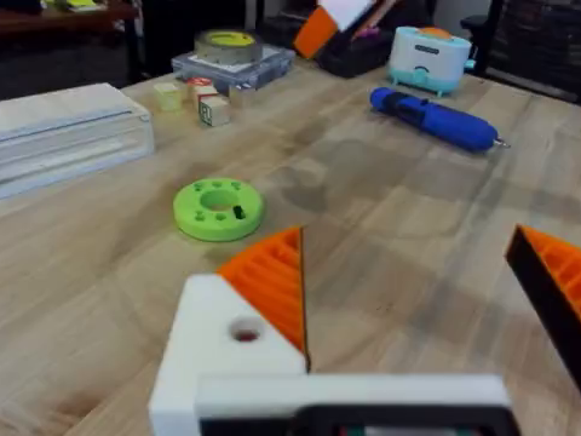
Q1. How far is the pale blue toaster-like toy from where the picture was taken? A rough figure will do.
A1. Approx. 766 mm.

Q2. Need to know how long the pale blue toaster-like toy is before moving on. A rough figure will do.
A2. Approx. 131 mm.

